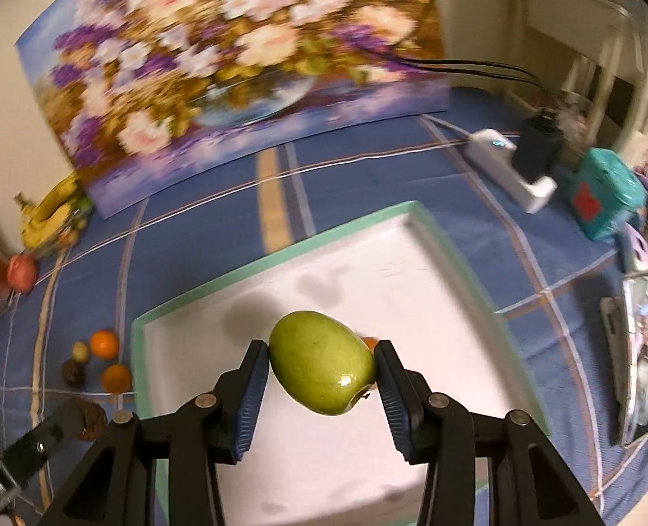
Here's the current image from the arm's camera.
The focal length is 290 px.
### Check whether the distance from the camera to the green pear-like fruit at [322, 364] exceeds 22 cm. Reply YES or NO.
NO

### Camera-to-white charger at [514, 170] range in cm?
25.0 cm

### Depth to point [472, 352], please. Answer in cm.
19.4 cm

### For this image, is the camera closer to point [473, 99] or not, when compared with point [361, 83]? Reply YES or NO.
NO

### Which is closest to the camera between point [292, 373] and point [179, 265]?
point [292, 373]

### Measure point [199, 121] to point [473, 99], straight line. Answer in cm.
44.2 cm

